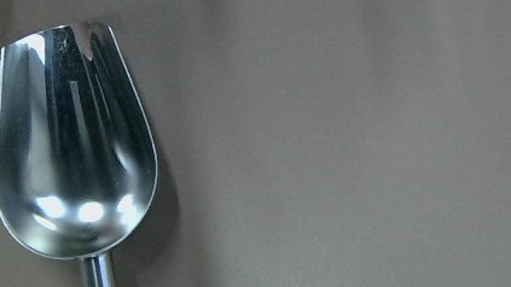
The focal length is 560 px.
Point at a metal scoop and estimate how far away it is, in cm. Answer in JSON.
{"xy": [76, 163], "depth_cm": 33.4}
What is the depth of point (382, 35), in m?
0.362
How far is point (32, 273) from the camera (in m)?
0.369
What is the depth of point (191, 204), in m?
0.366
